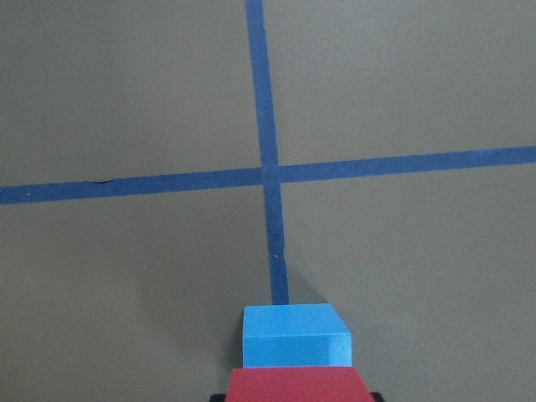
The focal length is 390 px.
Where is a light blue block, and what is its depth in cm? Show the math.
Position in the image: (287, 335)
Opposite edges: (243, 336), (350, 334)
Span in the image = sqrt((350 - 243)**2 + (336 - 334)**2) = 107 px
Physical span ~ 4.9 cm
Depth = focal length * physical span / span in the image = 390 * 4.9 / 107 = 17.9 cm
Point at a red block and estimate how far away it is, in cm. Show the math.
Position in the image: (278, 384)
Opposite edges: (229, 384), (363, 384)
Span in the image = 363 - 229 = 134 px
Physical span ~ 4.8 cm
Depth = focal length * physical span / span in the image = 390 * 4.8 / 134 = 14.0 cm
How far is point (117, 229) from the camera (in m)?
0.223
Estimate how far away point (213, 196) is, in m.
0.225
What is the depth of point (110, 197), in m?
0.223
